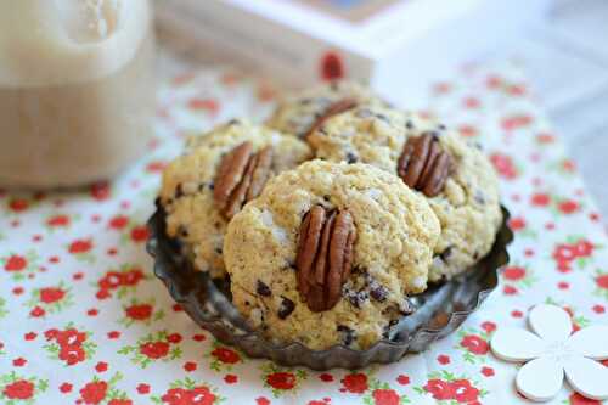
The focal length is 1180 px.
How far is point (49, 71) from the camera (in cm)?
39.1
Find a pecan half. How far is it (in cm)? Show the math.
Pixel: (324, 257)
Edge pixels: (316, 311), (330, 212)
Span in pixels = sqrt((330 - 316)^2 + (311 - 212)^2) = 100 px
Physical span: about 2.9 cm
Distance = focal length * physical span / span in pixels = 1180 * 2.9 / 100 = 34.2 cm
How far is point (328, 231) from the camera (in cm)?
34.2
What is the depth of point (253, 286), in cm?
34.6
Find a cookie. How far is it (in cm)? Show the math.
Pixel: (331, 253)
Edge pixels: (231, 287), (435, 219)
Span in pixels = sqrt((435 - 231)^2 + (287 - 219)^2) = 215 px
Physical span: about 6.3 cm
Distance = focal length * physical span / span in pixels = 1180 * 6.3 / 215 = 34.6 cm
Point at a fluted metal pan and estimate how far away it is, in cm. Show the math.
Pixel: (253, 343)
Edge pixels: (169, 292), (472, 310)
Span in pixels = sqrt((472 - 169)^2 + (310 - 292)^2) = 304 px
Physical span: about 9.6 cm
Distance = focal length * physical span / span in pixels = 1180 * 9.6 / 304 = 37.3 cm
